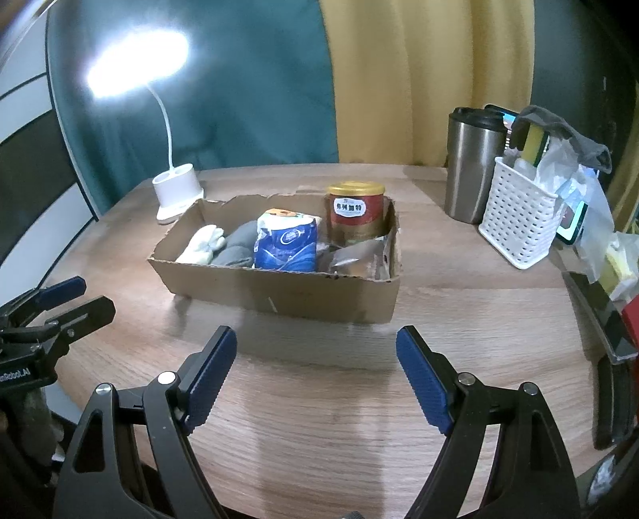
In camera coordinates, the surface at (403, 345) has a depth of 0.10 meters.
In camera coordinates, the surface at (258, 357) has a depth of 0.21 meters.
In camera coordinates, the surface at (340, 424) has a depth of 0.16 meters.
In camera coordinates, the surface at (129, 127) has a depth of 0.45 meters.
In camera coordinates, the surface at (355, 71) has a depth of 0.34 meters.
